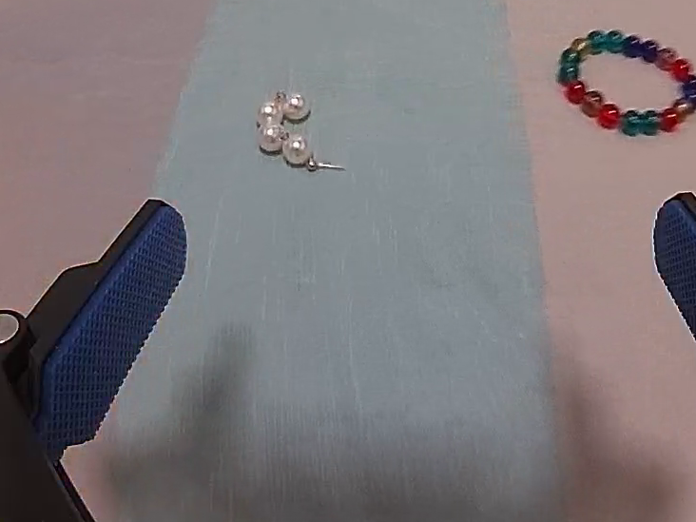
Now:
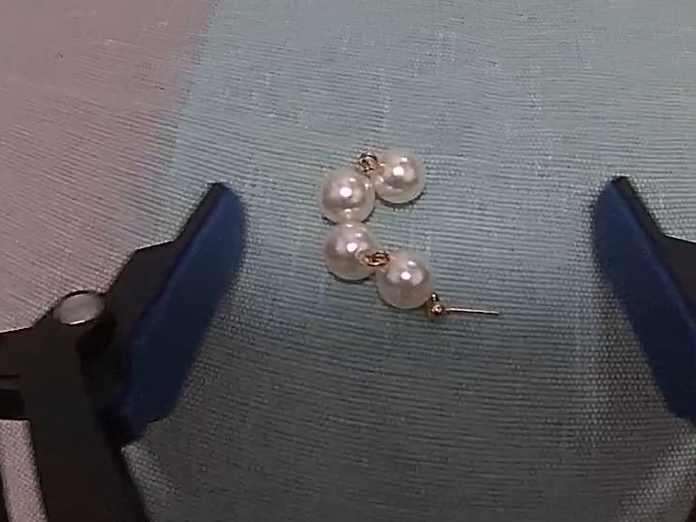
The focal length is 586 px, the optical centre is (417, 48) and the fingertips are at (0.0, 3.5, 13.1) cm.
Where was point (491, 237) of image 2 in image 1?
[343, 132]
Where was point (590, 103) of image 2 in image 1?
[405, 71]
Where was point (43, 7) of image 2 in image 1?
[92, 35]
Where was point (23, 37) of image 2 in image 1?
[80, 51]
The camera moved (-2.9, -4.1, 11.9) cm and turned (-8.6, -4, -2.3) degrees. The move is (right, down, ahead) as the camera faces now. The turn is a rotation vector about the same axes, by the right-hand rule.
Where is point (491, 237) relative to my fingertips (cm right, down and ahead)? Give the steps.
Same point in image 1: (343, 132)
Lens distortion: small
Corrected for the turn = (343, 132) rotated by (8.6, 4, 2.3) degrees = (383, 41)
Shift in y = 41 − 237 = -196 px
Pixels from centre = 41 − 48 = -7 px
Depth = (focal length × move down − pixels from centre × move ahead) / shift = (586 × (-4.1) − (-7) × 11.9) / (-196) = (-2402.6 − (-83.3)) / (-196) = -2319.3 / (-196) = 11.8 cm
Right of the camera ≈ 1.5 cm
Down from the camera ≈ 4.0 cm
Offset = (right, down, depth) − fingertips = (1.5, 4.0, 11.8) − (0.0, 3.5, 13.1) = (1.5, 0.5, -1.3) cm
Is that point where the fingertips would close? yes
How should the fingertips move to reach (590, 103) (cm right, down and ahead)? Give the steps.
Same point in image 1: (405, 71)
Lens distortion: small
Corrected for the turn = (405, 71) rotated by (8.6, 4, 2.3) degrees = (447, -17)
Shift in x = 447 − 590 = -143 px
Pixels from centre = 447 − 417 = 30 px
Depth = (focal length × move right − pixels from centre × move ahead) / shift = (586 × (-2.9) − 30 × 11.9) / (-143) = (-1699.4 − 357) / (-143) = -2056.4 / (-143) = 14.4 cm
Right of the camera ≈ 4.4 cm
Down from the camera ≈ 1.4 cm
Offset = (right, down, depth) − fingertips = (4.4, 1.4, 14.4) − (0.0, 3.5, 13.1) = (4.4, -2.1, 1.3) cm
Is that point where the fingertips would close? no
